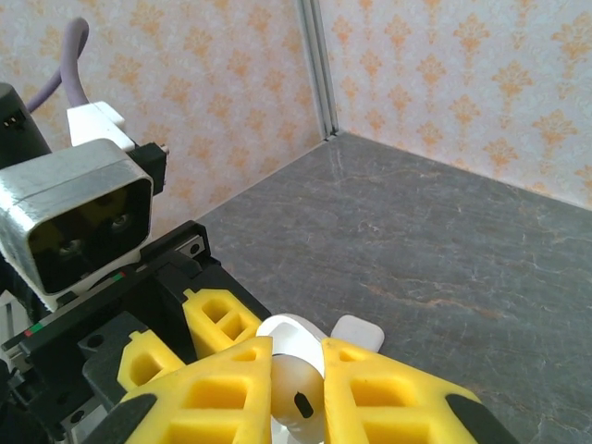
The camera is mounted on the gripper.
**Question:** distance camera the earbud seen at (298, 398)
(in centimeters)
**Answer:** It's about 8.7 centimeters away.

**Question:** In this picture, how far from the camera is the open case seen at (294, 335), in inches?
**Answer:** Somewhere near 5.0 inches.

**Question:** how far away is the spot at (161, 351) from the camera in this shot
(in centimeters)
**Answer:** Approximately 13.6 centimeters.

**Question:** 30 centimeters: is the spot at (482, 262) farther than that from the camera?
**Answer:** yes

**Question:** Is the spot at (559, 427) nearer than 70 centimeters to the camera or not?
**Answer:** yes

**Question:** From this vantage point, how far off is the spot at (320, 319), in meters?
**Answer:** The spot at (320, 319) sits about 0.475 meters away.

